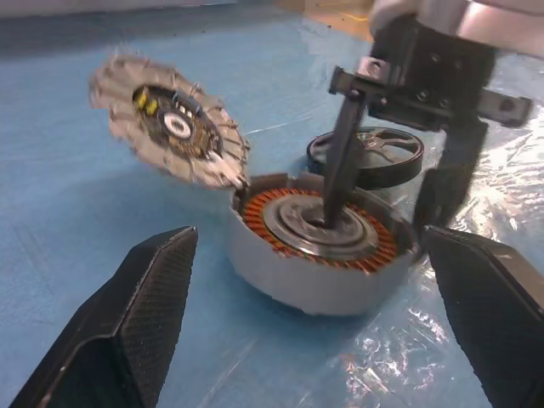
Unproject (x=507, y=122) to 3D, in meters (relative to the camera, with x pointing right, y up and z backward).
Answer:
(0.104, 0.038, -0.146)

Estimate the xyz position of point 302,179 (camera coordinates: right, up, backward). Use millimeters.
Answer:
(17, 16, -192)

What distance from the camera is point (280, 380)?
5.49 inches

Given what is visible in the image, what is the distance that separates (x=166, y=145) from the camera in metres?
0.164

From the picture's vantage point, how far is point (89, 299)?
2.60 inches

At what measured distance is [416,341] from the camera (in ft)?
0.519

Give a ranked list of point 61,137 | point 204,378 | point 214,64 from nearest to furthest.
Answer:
point 204,378, point 61,137, point 214,64

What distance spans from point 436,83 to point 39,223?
0.225 metres

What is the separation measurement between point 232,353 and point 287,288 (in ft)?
0.127

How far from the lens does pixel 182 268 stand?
0.299 ft

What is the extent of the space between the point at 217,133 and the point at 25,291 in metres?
0.126

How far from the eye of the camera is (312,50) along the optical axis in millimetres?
496

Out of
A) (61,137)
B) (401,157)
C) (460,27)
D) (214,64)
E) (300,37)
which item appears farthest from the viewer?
(300,37)

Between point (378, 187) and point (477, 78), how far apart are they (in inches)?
3.52

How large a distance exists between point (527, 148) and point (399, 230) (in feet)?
0.845

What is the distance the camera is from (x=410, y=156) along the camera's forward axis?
0.733 feet

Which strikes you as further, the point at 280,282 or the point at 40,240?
the point at 40,240

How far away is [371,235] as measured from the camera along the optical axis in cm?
16.4

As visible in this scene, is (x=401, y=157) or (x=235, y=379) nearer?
(x=235, y=379)

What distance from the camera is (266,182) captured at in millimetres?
183

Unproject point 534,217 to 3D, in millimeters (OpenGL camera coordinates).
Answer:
(193, -8, -243)

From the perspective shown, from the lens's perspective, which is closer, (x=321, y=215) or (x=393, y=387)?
(x=393, y=387)

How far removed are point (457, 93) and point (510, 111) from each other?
2.4cm
